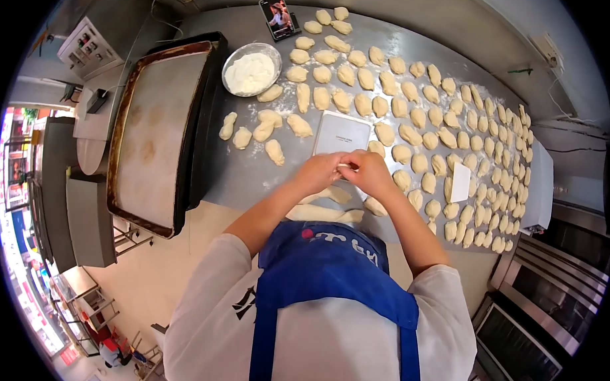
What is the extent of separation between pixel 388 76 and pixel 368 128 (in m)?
0.199

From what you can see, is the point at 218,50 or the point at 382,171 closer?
the point at 382,171

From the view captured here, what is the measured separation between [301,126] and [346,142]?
0.135 meters

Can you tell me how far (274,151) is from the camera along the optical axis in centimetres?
56.9

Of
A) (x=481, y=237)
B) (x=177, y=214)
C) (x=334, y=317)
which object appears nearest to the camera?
(x=334, y=317)

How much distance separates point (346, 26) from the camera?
49.1 cm

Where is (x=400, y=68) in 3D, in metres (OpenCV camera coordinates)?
(0.305, -0.394, 0.515)

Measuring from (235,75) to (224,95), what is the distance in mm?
79

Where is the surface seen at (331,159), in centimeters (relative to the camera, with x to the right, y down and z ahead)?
(5.8, -6.9, 44.7)

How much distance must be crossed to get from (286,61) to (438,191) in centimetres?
65.9

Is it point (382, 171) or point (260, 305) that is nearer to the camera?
point (260, 305)

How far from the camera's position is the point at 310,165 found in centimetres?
46.5

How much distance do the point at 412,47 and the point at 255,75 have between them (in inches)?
21.34

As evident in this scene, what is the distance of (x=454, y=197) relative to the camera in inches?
21.03

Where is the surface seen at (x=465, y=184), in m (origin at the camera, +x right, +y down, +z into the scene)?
(0.533, -0.017, 0.521)

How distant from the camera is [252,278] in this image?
0.952 ft

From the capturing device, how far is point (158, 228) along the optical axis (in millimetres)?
490

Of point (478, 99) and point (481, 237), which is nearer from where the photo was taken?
point (478, 99)

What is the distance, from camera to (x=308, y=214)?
574 mm

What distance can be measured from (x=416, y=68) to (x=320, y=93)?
13.20 inches

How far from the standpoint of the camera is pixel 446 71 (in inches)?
19.57

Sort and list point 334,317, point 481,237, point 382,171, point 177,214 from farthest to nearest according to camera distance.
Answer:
point 481,237
point 177,214
point 382,171
point 334,317

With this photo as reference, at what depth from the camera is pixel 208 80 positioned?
493 millimetres
